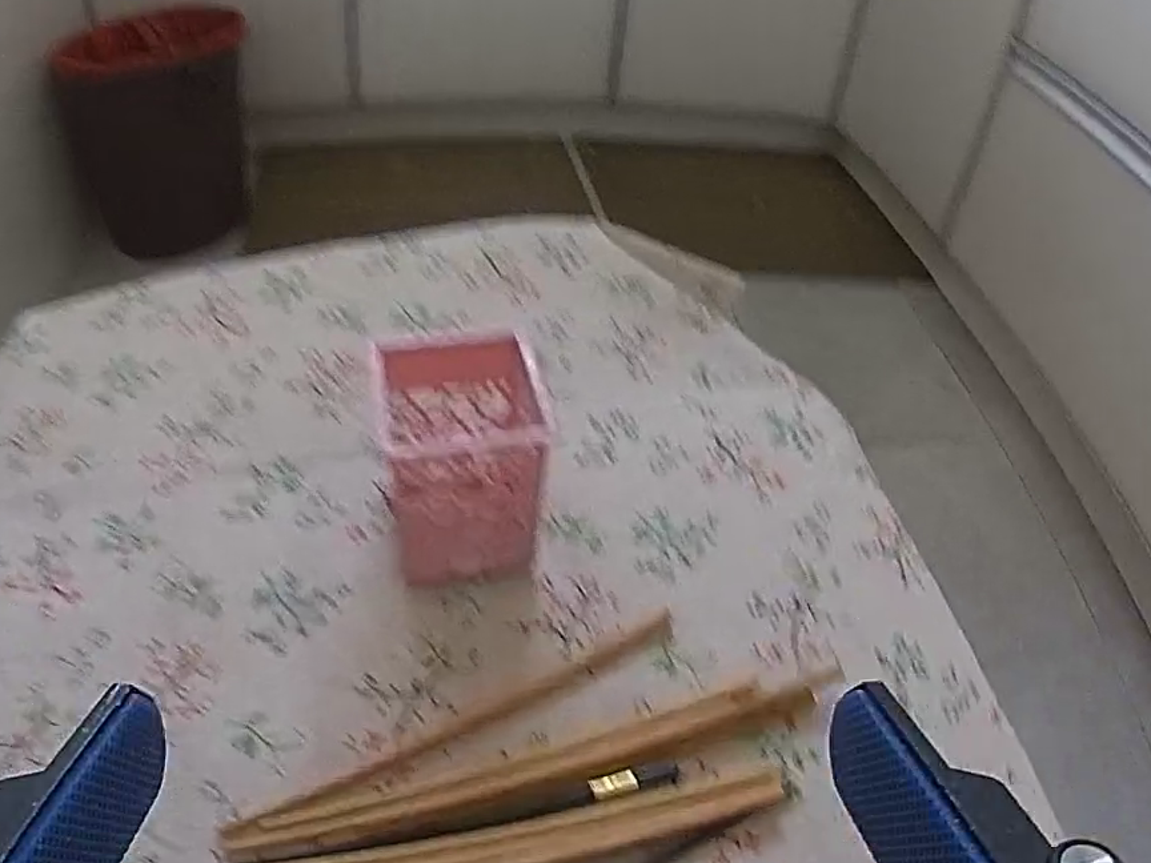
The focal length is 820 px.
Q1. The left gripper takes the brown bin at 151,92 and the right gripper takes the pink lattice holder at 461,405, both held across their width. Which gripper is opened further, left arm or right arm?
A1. left arm

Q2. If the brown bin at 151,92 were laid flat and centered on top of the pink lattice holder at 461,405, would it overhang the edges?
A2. yes

